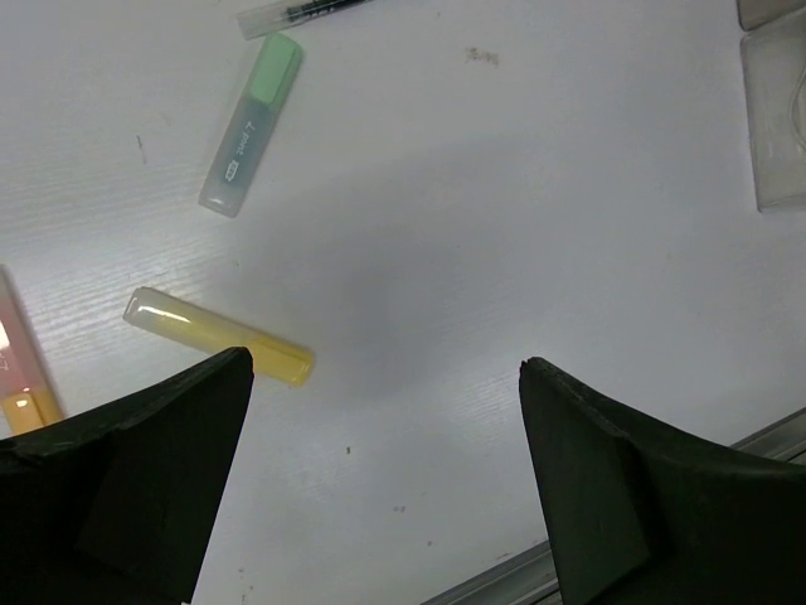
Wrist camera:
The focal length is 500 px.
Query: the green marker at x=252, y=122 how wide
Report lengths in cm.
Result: 3 cm
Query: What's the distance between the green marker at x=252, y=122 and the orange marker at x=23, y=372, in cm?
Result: 20 cm
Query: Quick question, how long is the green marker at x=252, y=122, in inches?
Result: 5 in
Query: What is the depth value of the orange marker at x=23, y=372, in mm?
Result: 284 mm
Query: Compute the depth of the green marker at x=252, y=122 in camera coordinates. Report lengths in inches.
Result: 12 in
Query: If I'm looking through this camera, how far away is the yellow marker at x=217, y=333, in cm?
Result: 31 cm
